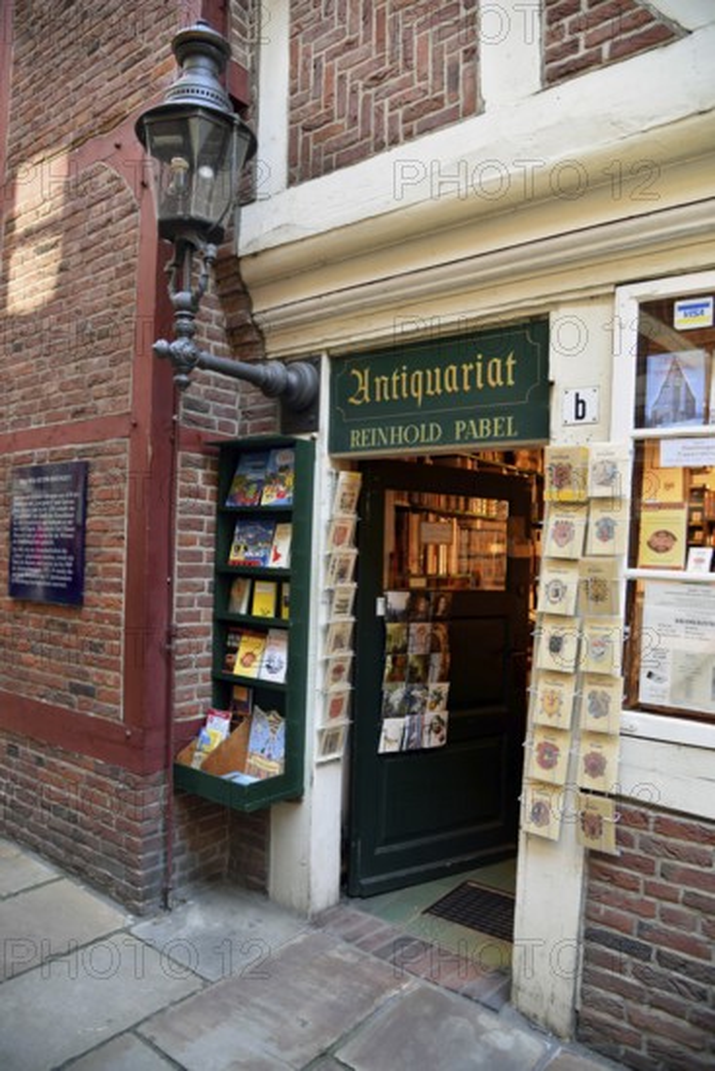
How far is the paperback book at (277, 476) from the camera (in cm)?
408.2
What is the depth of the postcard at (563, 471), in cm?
303.5
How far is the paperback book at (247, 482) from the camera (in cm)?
422.7
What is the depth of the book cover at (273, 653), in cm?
406.2
